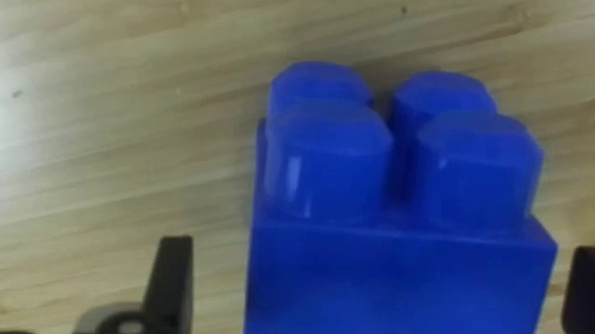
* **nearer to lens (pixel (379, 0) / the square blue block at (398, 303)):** the square blue block at (398, 303)
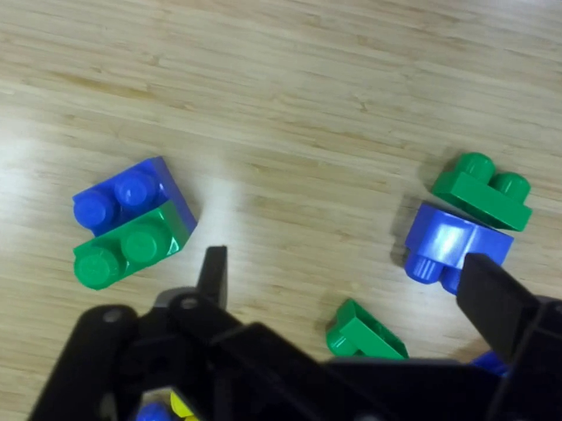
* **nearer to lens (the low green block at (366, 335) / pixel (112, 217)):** pixel (112, 217)
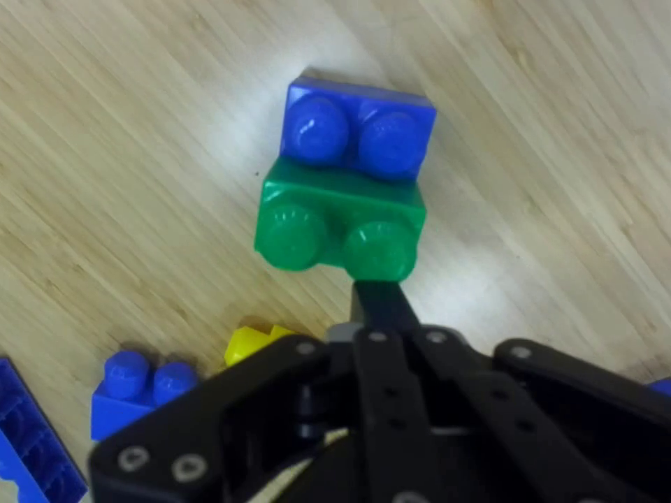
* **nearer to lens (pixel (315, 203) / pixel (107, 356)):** pixel (315, 203)
